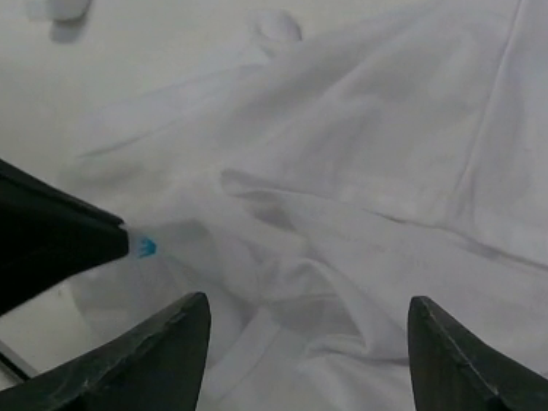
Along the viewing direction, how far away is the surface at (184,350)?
Roughly 12.6 cm.
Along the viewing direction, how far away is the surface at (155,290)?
Roughly 33.6 cm.
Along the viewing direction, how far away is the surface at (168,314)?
Roughly 12.9 cm.
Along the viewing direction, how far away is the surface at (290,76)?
Roughly 35.0 cm.
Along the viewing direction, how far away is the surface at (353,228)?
Roughly 30.2 cm.
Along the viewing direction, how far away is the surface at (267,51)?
Roughly 36.4 cm.
